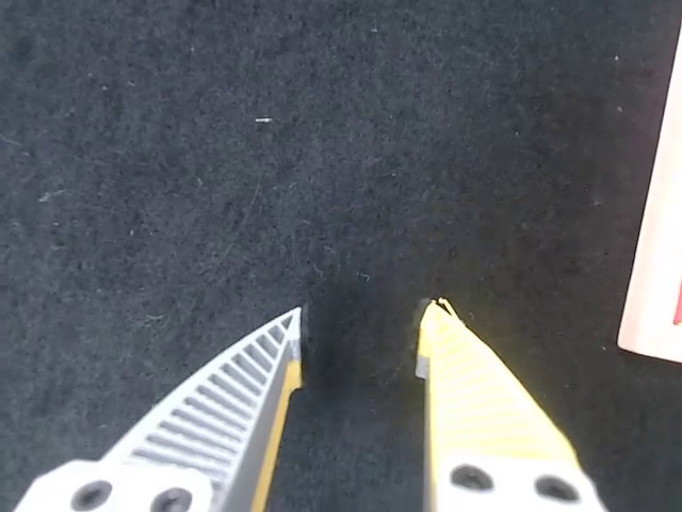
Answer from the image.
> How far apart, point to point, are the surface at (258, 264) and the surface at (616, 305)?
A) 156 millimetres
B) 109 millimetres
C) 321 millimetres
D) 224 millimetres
B) 109 millimetres
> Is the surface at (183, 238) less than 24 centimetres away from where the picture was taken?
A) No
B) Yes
B) Yes
